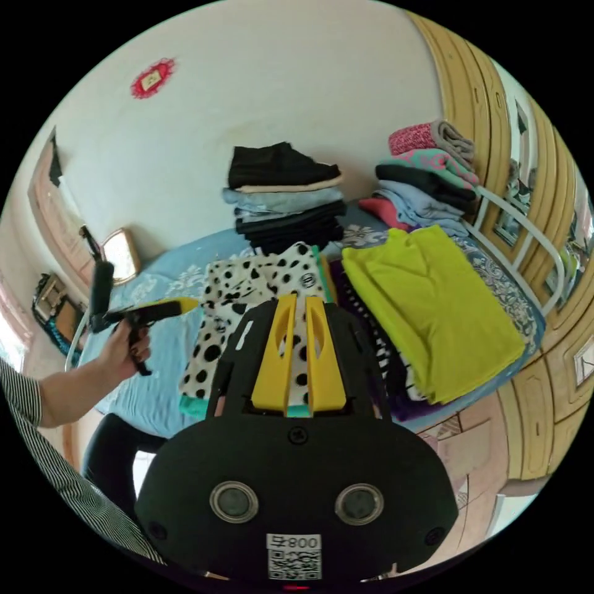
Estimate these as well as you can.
Depth reading at the lime-yellow garment at x=433, y=309? Measure in millimetres. No need to be exact. Digits only.
266
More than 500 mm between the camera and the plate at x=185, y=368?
Plate not found.
